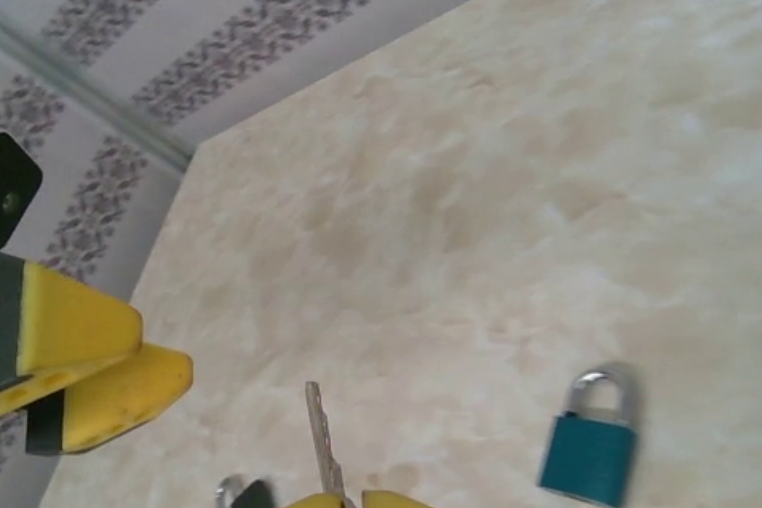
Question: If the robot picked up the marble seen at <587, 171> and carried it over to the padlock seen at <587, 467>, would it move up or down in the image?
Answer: down

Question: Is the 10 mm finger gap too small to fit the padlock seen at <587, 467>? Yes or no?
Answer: Yes

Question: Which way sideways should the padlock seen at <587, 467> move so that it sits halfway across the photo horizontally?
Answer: left

